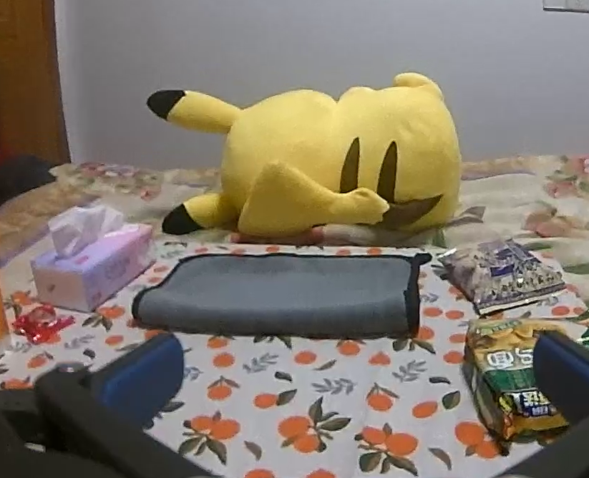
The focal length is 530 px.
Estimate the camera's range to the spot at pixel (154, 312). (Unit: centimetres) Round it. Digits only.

55

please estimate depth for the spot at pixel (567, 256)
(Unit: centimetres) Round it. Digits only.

66

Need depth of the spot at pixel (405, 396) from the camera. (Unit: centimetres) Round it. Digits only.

42

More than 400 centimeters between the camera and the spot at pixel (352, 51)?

No.

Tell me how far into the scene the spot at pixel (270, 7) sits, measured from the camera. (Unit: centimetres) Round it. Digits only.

179

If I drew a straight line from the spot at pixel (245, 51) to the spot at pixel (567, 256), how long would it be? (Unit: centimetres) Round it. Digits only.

151

